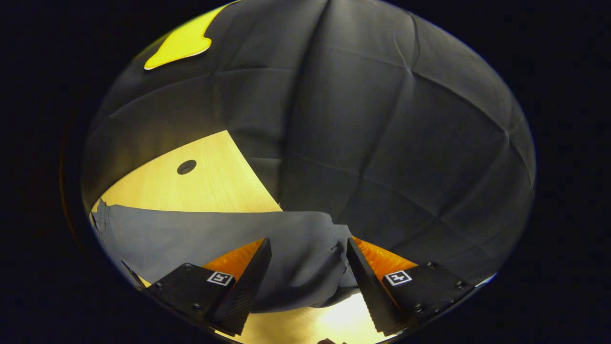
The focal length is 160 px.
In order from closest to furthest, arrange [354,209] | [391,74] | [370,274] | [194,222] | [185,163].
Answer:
[370,274] < [194,222] < [391,74] < [185,163] < [354,209]

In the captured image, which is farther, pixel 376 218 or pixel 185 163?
pixel 376 218

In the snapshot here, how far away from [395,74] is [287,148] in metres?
0.42

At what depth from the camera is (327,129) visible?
0.40 m

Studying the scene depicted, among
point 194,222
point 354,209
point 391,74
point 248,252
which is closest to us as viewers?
point 248,252

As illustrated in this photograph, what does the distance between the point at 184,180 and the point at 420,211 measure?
2.043ft

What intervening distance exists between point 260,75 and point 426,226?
2.313 ft

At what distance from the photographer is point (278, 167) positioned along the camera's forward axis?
0.57m

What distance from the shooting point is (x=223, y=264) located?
82mm

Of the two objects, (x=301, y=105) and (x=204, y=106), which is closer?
(x=204, y=106)

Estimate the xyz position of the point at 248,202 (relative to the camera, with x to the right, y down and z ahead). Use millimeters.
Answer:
(-100, 52, 248)

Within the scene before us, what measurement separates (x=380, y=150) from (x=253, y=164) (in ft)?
1.40

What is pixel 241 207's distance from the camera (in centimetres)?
23.8

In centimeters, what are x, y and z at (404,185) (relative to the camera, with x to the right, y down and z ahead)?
(27.0, 2.9, 35.9)

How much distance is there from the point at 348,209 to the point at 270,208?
321mm

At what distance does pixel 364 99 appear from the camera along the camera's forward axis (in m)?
0.30

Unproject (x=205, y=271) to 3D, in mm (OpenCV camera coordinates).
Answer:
(-62, 67, 61)

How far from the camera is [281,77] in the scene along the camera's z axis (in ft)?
1.18

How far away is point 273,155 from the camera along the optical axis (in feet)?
1.79

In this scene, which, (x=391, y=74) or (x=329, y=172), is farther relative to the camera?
(x=329, y=172)

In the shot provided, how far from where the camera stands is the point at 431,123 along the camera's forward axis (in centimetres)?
25.3

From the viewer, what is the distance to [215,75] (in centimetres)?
25.3

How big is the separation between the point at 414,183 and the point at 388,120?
20.2cm
